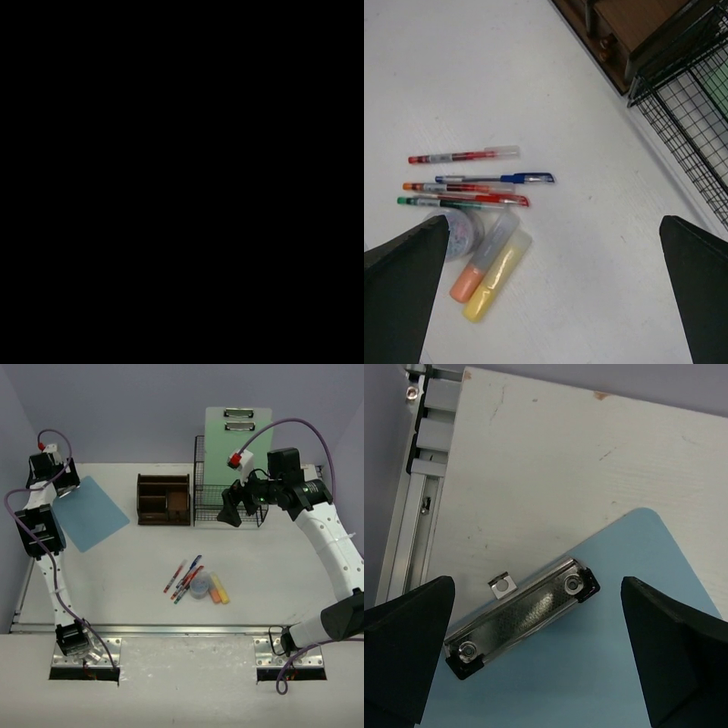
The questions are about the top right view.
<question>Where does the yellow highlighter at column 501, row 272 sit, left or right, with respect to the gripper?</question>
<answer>Left.</answer>
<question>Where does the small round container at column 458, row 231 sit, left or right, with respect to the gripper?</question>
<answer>Left.</answer>
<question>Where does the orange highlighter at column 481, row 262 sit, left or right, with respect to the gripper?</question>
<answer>Left.</answer>
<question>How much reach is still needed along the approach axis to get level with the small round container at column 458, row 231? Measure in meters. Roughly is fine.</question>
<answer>~0.13 meters.</answer>
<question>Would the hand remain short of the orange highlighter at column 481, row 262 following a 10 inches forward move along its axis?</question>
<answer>Nope.</answer>
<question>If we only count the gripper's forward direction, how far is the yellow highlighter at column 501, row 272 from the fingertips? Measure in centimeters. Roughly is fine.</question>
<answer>~11 centimeters.</answer>
